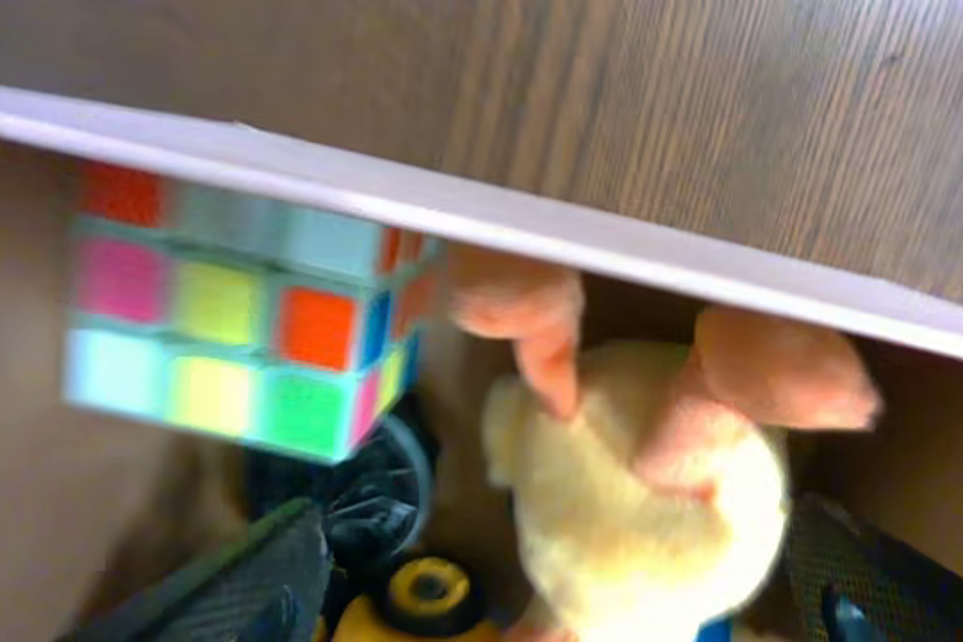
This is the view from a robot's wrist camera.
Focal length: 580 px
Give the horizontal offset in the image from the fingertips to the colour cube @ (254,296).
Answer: Left: 60 mm
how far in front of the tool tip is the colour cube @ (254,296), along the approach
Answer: About 32 mm
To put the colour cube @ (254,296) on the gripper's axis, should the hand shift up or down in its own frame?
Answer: Up
